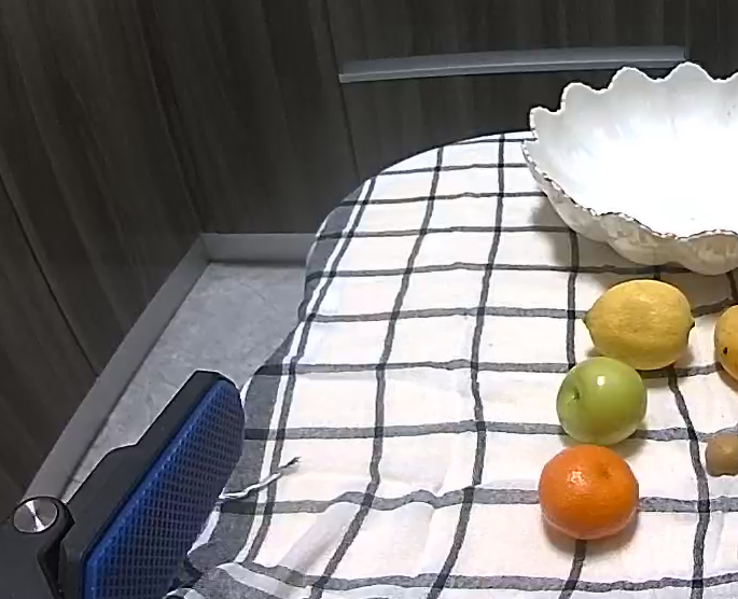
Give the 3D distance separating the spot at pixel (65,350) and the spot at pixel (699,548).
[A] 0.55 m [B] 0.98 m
[B]
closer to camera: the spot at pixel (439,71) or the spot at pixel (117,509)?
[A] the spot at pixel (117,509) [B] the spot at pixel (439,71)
[A]
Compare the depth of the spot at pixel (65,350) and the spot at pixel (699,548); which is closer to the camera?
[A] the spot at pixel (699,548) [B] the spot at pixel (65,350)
[A]
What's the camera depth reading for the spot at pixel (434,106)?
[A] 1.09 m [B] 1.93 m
[A]
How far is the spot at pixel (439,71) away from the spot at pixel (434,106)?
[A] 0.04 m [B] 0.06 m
[B]
